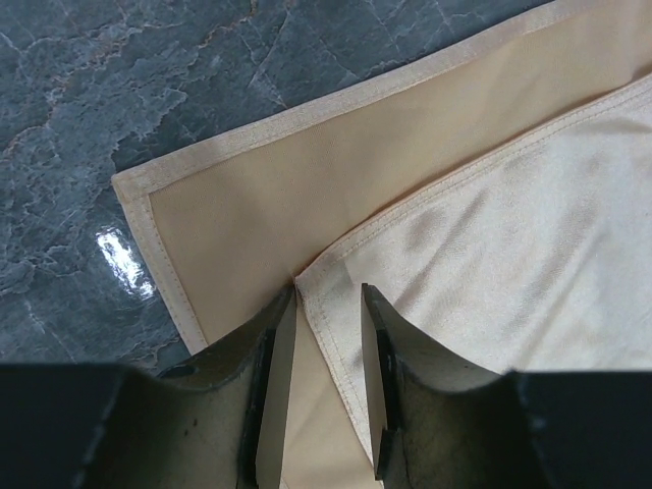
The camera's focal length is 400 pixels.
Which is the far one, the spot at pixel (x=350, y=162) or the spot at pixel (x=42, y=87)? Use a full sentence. Of the spot at pixel (x=350, y=162) and the spot at pixel (x=42, y=87), the one sitting further away is the spot at pixel (x=350, y=162).
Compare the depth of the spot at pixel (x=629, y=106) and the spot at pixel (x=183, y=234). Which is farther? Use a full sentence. Ranking the spot at pixel (x=629, y=106) and the spot at pixel (x=183, y=234) by depth, the farther comes out as the spot at pixel (x=629, y=106).
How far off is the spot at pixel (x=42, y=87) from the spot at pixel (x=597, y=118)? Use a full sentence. The spot at pixel (x=42, y=87) lies at a distance from the spot at pixel (x=597, y=118) of about 21.4 cm.
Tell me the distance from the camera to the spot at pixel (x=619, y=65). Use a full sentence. The estimated depth of the spot at pixel (x=619, y=65) from the camera is 17.6 cm.
